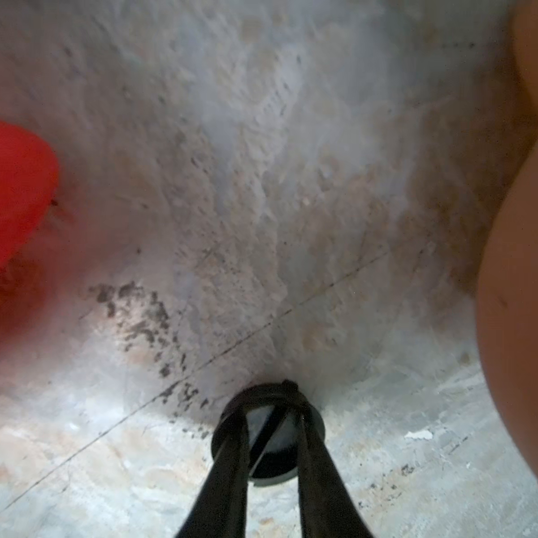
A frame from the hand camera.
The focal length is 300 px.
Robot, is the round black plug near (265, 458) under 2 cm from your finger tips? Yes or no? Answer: yes
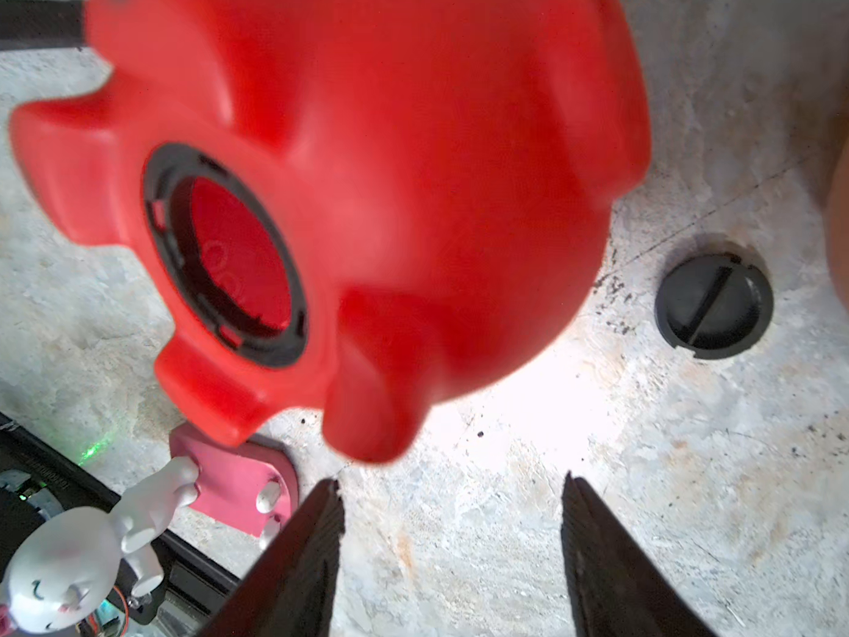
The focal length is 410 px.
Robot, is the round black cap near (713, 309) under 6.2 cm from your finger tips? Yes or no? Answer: no
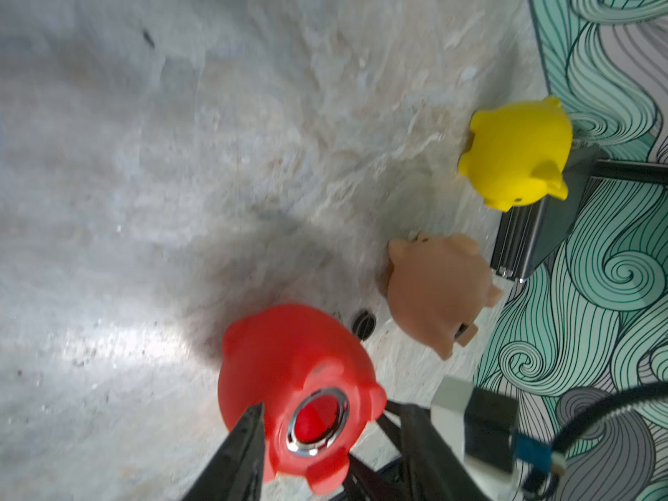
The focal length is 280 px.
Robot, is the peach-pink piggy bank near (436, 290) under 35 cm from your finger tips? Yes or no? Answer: yes
